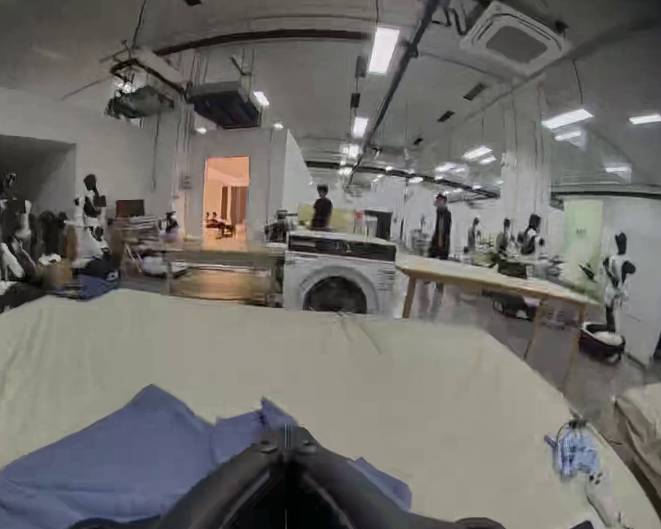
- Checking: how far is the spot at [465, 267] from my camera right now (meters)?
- 1.88m
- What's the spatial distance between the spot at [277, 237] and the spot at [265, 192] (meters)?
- 3.72m
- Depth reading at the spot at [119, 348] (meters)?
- 0.55m
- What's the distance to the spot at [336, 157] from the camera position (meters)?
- 7.63m
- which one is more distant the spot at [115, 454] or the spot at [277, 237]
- the spot at [277, 237]
